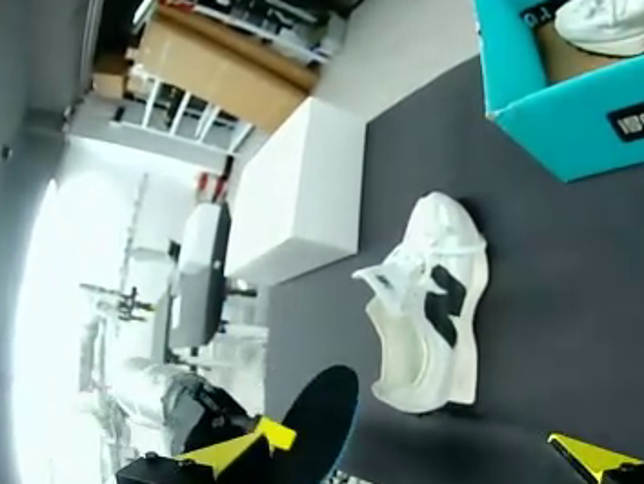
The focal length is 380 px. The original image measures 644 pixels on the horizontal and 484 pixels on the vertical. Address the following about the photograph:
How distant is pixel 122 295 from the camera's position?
65.53 inches

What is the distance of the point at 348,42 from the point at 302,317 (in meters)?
3.031

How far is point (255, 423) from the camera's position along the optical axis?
37.9cm

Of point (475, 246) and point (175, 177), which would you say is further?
point (175, 177)

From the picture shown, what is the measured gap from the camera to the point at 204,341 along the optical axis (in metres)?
1.699

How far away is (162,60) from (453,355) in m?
3.792

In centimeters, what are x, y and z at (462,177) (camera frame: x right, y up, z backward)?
(20.0, 9.9, -53.1)

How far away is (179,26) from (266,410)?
129.13 inches

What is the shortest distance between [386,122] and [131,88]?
4729 millimetres

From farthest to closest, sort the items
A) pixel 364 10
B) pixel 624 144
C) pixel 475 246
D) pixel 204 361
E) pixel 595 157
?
pixel 204 361, pixel 364 10, pixel 475 246, pixel 595 157, pixel 624 144

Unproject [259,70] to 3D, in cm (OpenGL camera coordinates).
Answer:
(-64.1, 158.6, -330.1)

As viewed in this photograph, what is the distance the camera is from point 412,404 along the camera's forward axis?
399 mm

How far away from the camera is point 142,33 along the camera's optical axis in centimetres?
391.1

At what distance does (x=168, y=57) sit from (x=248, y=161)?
1.795m

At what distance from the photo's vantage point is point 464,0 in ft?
6.360

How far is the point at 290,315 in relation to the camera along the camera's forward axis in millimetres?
904

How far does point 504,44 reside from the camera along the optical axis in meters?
0.371

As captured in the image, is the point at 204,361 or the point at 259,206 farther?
the point at 204,361

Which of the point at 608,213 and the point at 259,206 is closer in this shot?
the point at 608,213

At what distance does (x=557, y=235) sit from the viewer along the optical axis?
377mm

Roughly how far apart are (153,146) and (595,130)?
17.637ft

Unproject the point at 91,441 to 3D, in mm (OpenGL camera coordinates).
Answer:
(-1203, -876, -1471)

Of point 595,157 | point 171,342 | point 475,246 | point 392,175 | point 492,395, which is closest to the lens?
point 595,157
